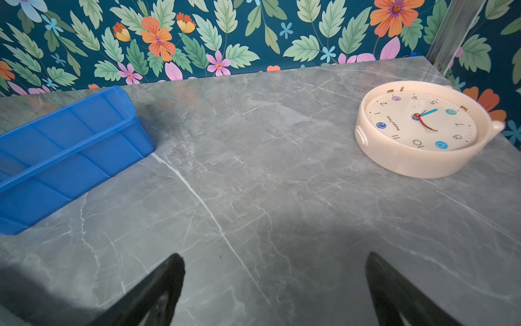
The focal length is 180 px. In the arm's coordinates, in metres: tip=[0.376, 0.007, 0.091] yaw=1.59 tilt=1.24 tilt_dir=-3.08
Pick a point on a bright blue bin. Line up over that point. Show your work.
Bright blue bin: pixel (69, 150)
Where the gripper would land: (281, 292)
Gap right in the image ~ -0.240 m
Gap up in the image ~ 0.130 m
Image right, in the arm's axes = (cos(yaw), sin(yaw)) = (cos(1.59), sin(1.59)) = (-0.019, 1.000)
Image up, in the arm's axes = (-sin(yaw), cos(yaw)) = (-1.000, -0.019)
Move = gap right * image right + gap up * image up = -0.240 * (-0.019, 1.000) + 0.130 * (-1.000, -0.019) = (-0.125, -0.242) m
Target = tip + move = (0.376, 0.007) + (-0.125, -0.242) = (0.251, -0.235) m
Distance to move = sqrt((-0.125)**2 + (-0.242)**2) = 0.272 m
Lined up before the move (within 0.02 m)? 0.272 >= 0.02, so no
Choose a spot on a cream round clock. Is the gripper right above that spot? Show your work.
Cream round clock: pixel (422, 129)
Where the gripper would land: (281, 292)
Gap right in the image ~ 0.164 m
Gap up in the image ~ 0.128 m
Image right, in the arm's axes = (cos(yaw), sin(yaw)) = (cos(1.59), sin(1.59)) = (-0.019, 1.000)
Image up, in the arm's axes = (-sin(yaw), cos(yaw)) = (-1.000, -0.019)
Move = gap right * image right + gap up * image up = 0.164 * (-0.019, 1.000) + 0.128 * (-1.000, -0.019) = (-0.131, 0.162) m
Target = tip + move = (0.376, 0.007) + (-0.131, 0.162) = (0.245, 0.169) m
Distance to move = sqrt((-0.131)**2 + 0.162**2) = 0.208 m
Lined up (within 0.02 m)? 0.208 >= 0.02, so no
